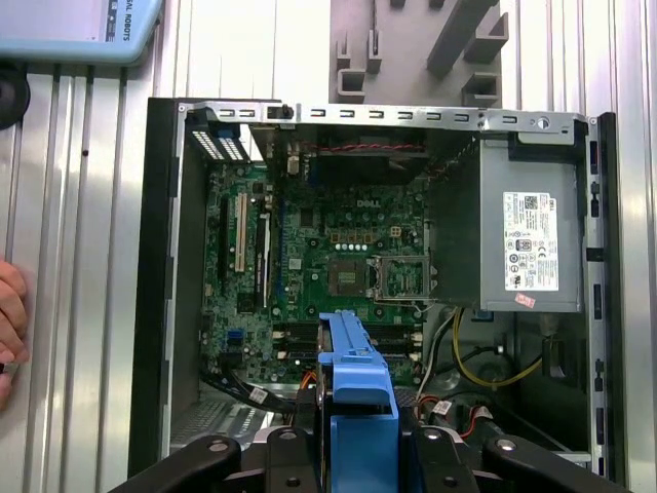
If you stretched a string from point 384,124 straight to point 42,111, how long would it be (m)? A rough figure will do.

0.43

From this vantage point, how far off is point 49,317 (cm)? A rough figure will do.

46

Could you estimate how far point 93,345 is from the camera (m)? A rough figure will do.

0.46

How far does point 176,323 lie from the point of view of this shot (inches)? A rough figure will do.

12

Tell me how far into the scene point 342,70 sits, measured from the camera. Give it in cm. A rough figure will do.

44

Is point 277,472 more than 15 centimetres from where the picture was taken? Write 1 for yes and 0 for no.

0

